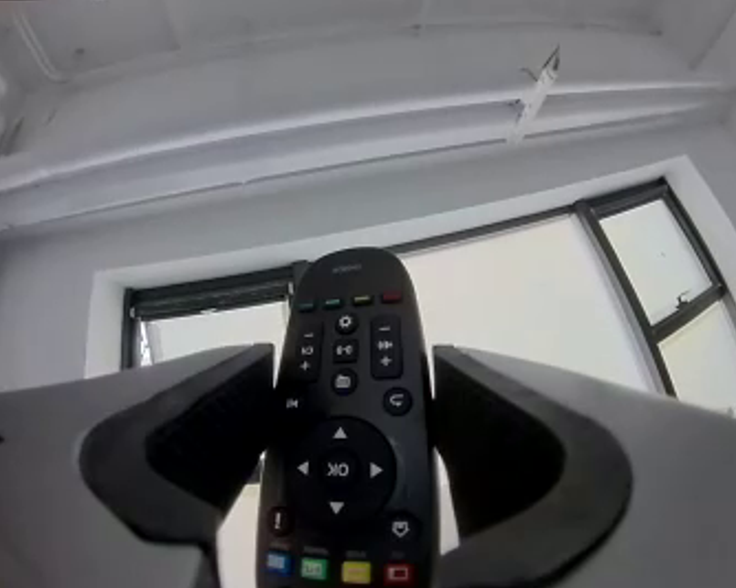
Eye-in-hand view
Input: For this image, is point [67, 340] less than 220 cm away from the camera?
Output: yes
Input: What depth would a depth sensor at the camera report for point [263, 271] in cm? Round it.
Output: 161 cm
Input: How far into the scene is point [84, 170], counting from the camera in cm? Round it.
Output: 96 cm
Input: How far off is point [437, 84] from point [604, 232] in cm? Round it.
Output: 141 cm
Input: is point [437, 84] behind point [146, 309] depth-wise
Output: no
